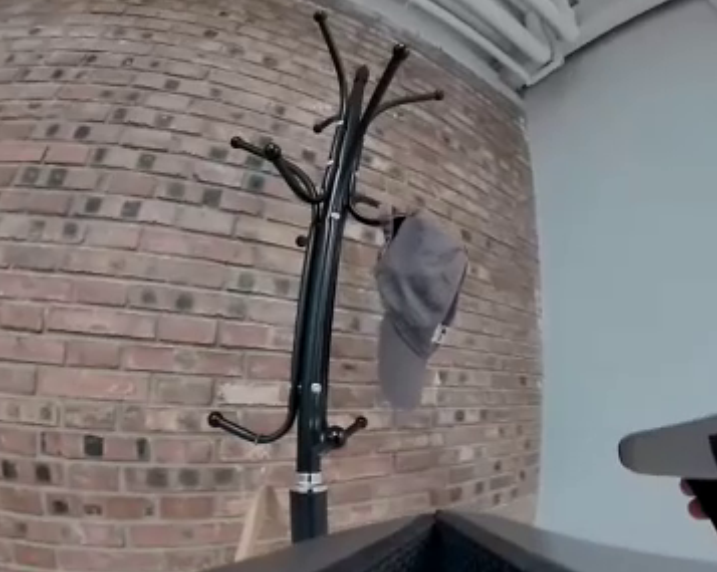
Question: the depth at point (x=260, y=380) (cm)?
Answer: ~65 cm

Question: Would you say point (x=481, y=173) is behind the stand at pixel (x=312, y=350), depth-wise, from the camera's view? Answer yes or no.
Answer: yes

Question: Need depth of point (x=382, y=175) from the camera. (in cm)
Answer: ~94 cm

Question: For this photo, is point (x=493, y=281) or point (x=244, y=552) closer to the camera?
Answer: point (x=244, y=552)

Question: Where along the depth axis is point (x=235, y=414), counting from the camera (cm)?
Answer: ~61 cm

